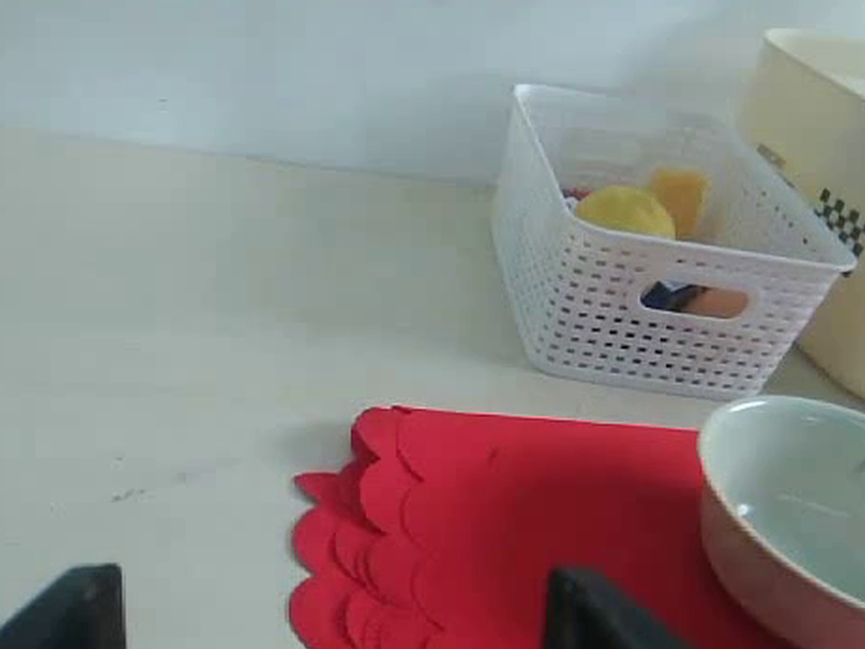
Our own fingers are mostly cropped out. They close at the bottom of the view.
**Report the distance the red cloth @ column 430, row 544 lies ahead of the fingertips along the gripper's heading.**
22.1 cm

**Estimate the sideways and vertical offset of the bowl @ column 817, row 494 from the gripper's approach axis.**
20.7 cm to the right; 11.3 cm down

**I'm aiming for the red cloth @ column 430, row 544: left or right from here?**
Right

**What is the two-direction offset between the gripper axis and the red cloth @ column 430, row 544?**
3.7 cm to the right; 11.6 cm down

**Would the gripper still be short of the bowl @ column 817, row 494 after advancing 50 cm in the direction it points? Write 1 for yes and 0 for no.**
0

